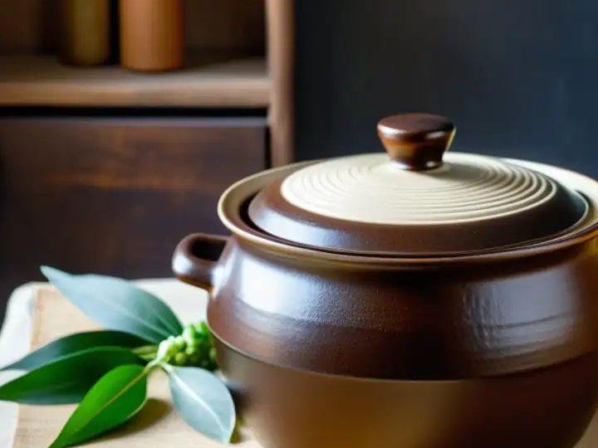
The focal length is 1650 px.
[request] Could you work out the distance between the pot rim at x=281, y=246 and the pot lid at x=415, y=198?
[reply] approximately 8.6 cm
[request] Camera-wise, the pot rim at x=281, y=246 or the green leaf at x=116, y=305, which is closer?
[reply] the pot rim
[request] Jaw opening for the green leaf at x=116, y=305?
[reply] approximately 3.4 cm
[request] Please tell me how long the pot lid at x=415, y=198 is.
[reply] approximately 18.9 cm
[request] What's the biggest dimension of the green leaf at x=116, y=305?
[reply] approximately 10.1 cm
